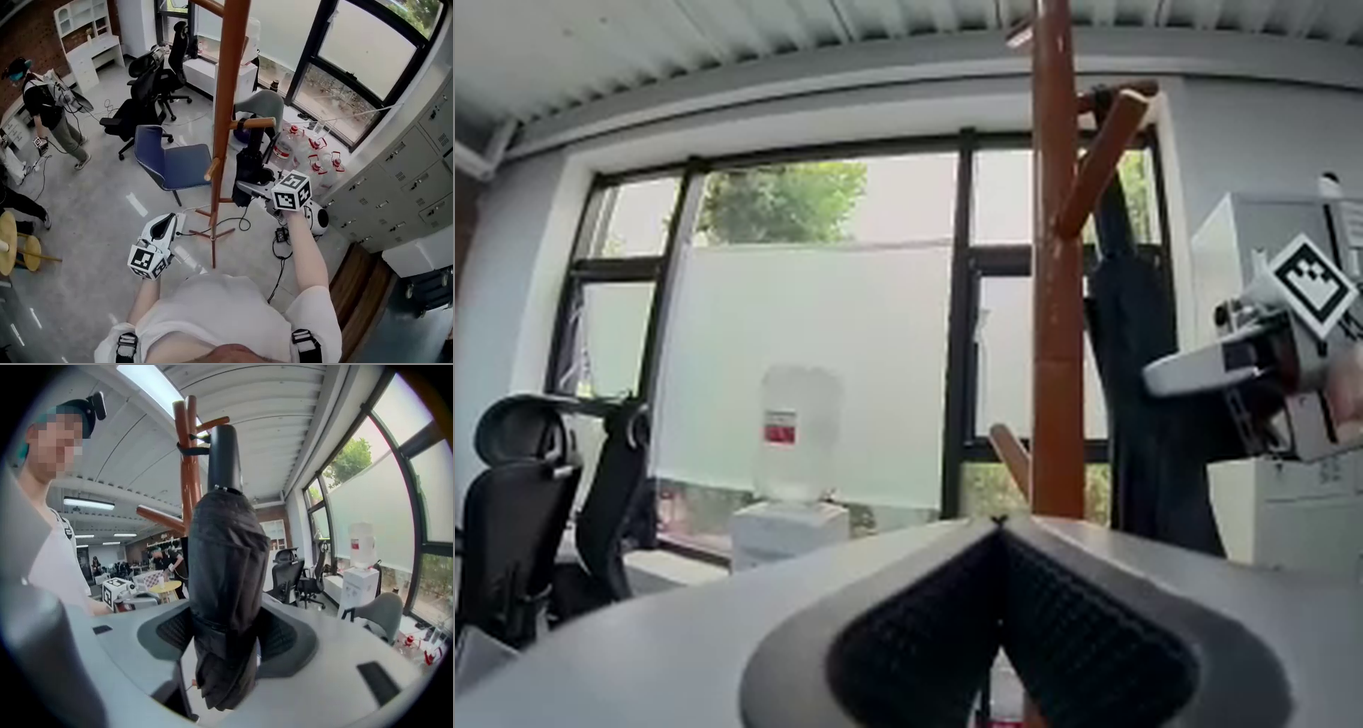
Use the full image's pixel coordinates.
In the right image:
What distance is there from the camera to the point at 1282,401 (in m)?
0.24

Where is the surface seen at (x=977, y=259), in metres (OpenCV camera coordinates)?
(0.305, -0.479, 2.037)

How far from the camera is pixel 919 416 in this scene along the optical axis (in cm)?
206.5

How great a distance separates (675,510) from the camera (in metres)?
2.44

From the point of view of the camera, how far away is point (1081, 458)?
0.819ft

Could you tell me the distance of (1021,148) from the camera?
209.1 centimetres

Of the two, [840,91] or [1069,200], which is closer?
[1069,200]

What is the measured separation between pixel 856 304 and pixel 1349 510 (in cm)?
210.3

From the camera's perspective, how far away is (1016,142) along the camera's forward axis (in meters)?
2.09

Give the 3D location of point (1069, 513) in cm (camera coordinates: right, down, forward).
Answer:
(8.9, 8.7, 24.5)

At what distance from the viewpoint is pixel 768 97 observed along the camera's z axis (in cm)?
218.3

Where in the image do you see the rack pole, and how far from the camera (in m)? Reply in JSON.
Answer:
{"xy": [1049, 290], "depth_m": 0.260}

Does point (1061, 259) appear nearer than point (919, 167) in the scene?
Yes

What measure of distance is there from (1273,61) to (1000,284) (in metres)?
1.71

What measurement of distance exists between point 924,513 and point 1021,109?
1943 mm

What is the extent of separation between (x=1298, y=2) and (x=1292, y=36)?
0.23 meters

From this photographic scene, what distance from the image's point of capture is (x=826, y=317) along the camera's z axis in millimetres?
2264

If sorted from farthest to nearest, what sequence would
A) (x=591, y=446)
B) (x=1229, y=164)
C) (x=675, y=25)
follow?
(x=591, y=446) > (x=675, y=25) > (x=1229, y=164)
